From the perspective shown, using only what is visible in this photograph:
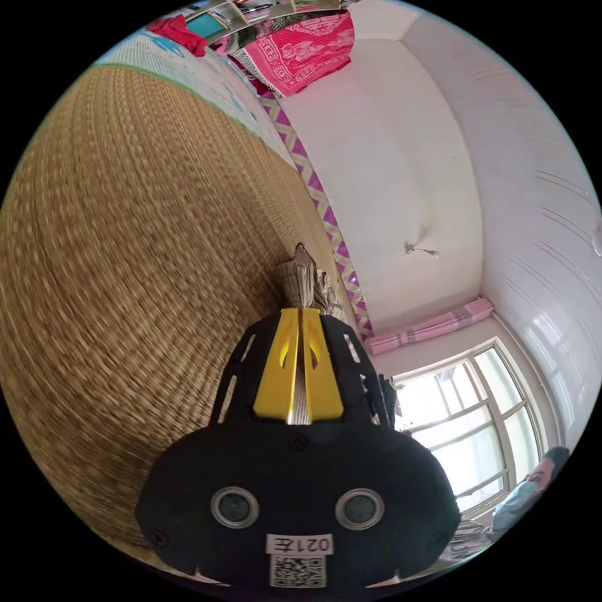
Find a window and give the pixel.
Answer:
(464, 414)

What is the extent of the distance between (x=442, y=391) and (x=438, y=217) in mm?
2987

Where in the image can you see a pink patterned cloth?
[301,51]

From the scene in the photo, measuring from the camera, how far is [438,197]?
1896 mm

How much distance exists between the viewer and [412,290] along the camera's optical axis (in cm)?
292.6

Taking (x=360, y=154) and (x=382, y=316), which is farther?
(x=382, y=316)

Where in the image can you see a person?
(532, 486)

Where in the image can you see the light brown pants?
(303,279)

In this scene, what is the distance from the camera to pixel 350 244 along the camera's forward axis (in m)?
2.607

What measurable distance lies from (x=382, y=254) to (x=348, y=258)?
560 mm

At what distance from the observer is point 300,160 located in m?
1.914

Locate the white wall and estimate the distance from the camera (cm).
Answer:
[382,187], 201.5 cm

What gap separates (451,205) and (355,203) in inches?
62.65

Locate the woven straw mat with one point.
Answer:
[125,263]

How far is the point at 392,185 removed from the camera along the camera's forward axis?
196.9 centimetres

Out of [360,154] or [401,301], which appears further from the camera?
[401,301]

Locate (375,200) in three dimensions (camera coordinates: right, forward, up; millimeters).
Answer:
(997, 2151, 1494)

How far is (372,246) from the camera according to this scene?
8.465ft

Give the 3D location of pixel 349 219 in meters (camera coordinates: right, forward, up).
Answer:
(0.651, 2.379, 1.265)

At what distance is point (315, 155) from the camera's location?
185.9cm

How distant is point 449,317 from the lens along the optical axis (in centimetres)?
278.4

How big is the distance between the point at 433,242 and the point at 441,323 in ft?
5.019
